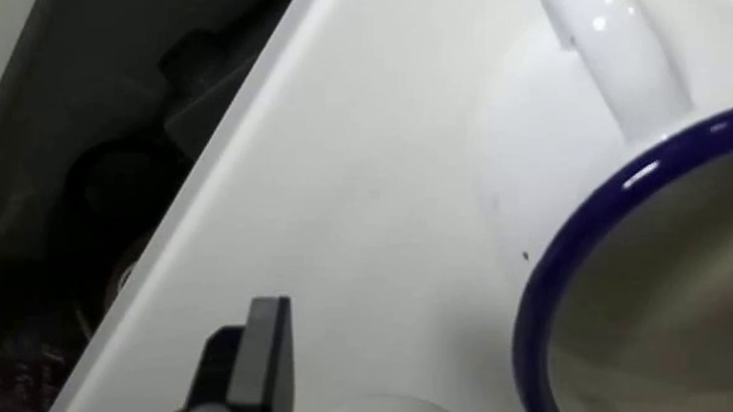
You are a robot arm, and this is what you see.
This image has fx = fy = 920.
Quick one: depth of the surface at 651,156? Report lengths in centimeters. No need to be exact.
15 centimetres.
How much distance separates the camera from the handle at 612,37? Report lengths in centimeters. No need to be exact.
15 centimetres.
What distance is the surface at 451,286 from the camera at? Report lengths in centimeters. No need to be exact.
26 centimetres.
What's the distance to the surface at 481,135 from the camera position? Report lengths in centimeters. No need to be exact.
23 centimetres.
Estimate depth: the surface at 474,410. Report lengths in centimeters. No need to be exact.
28 centimetres.
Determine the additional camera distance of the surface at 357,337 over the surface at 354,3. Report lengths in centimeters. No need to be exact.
5 centimetres.
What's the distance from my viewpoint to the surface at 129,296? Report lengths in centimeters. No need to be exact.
27 centimetres.
